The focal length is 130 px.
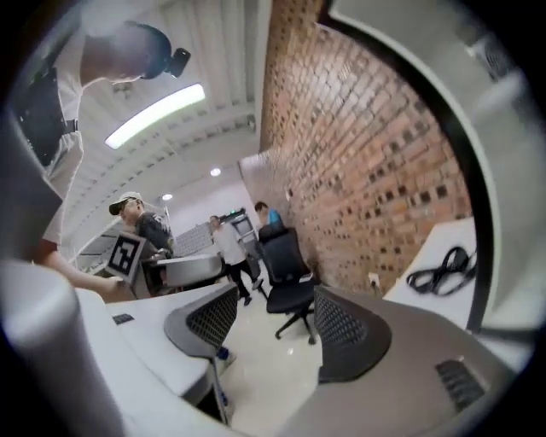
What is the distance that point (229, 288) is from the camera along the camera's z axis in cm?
9.8

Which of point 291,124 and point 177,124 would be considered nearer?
point 291,124

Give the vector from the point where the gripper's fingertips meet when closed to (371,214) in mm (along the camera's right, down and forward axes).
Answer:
(603, -87, 571)

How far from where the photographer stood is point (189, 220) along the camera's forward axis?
5.47 m

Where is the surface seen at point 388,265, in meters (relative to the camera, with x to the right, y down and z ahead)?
(0.733, 0.289, 0.636)

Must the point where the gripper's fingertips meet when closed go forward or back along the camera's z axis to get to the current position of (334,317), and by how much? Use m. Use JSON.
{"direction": "back", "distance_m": 0.034}

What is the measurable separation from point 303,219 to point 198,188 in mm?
5766

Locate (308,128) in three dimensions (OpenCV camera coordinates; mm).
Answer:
(267, -721, 864)

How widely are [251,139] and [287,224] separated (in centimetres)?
171.7

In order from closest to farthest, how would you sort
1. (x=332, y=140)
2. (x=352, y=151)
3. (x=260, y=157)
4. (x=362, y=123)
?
(x=362, y=123)
(x=352, y=151)
(x=332, y=140)
(x=260, y=157)

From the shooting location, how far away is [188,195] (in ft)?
17.79

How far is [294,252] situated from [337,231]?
542 millimetres

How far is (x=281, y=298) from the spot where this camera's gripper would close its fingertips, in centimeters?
120.0

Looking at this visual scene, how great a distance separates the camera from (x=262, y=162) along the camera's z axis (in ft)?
7.78

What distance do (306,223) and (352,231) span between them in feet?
2.50

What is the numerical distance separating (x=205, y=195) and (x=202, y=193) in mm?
153

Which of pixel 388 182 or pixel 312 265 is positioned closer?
pixel 388 182

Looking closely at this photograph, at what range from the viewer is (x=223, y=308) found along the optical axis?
0.283 feet

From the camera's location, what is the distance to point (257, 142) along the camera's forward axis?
6.803ft

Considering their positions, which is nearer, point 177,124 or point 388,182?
point 388,182

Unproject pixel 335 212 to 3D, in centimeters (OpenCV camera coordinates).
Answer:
(51.0, -6.7, 100.5)

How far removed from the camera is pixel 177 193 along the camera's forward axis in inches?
206.06

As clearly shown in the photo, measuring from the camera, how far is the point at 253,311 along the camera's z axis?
181.0 cm

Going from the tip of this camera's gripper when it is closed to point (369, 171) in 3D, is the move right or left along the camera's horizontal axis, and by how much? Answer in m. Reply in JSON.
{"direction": "right", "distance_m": 0.528}

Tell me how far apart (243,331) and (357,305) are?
6.385 ft

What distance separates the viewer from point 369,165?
562 millimetres

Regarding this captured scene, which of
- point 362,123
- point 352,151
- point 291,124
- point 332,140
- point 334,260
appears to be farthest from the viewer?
point 334,260
